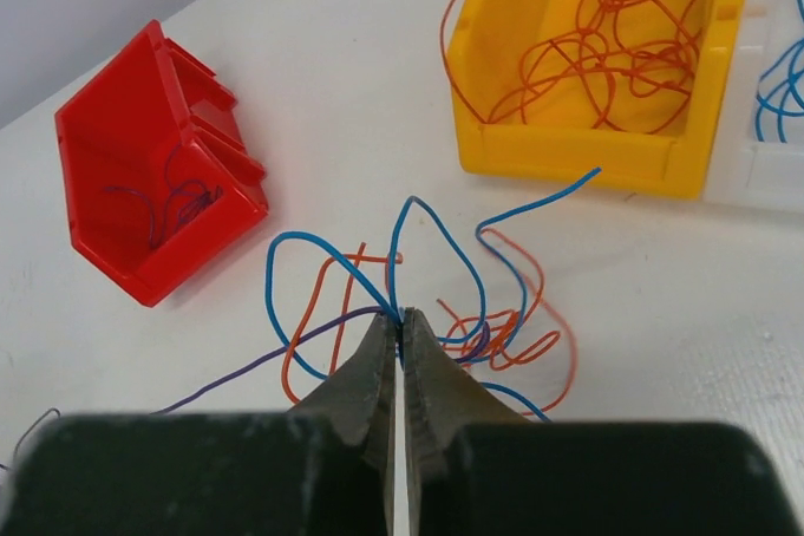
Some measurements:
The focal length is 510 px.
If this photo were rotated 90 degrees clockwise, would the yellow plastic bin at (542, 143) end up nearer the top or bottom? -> bottom
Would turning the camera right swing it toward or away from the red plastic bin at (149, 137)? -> away from
